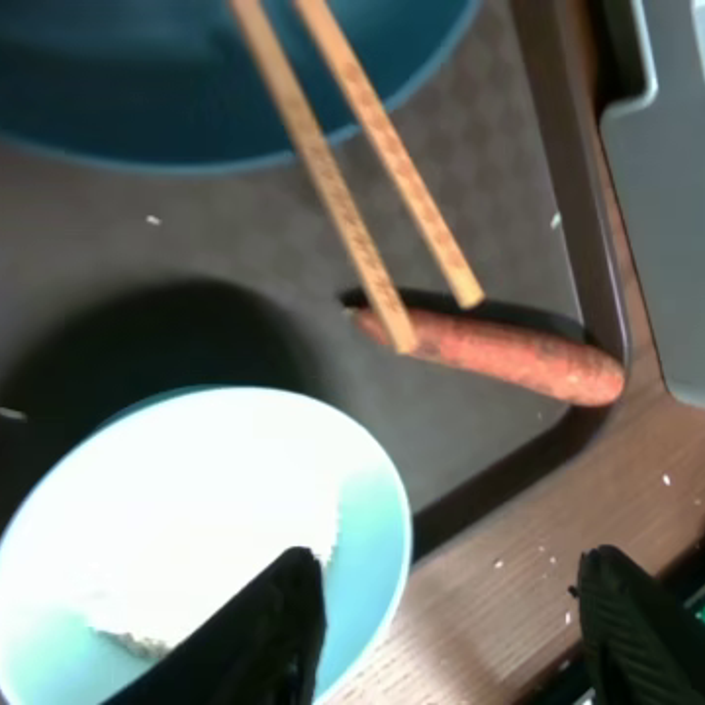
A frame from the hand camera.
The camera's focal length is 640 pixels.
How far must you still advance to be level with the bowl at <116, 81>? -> 12.7 cm
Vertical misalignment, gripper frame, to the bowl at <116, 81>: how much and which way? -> up: 6.3 cm
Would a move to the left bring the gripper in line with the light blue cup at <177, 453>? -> yep
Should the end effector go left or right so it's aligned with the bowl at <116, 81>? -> left
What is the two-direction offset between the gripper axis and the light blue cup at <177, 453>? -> left: 8.8 cm and down: 4.9 cm
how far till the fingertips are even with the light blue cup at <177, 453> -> 10.2 cm
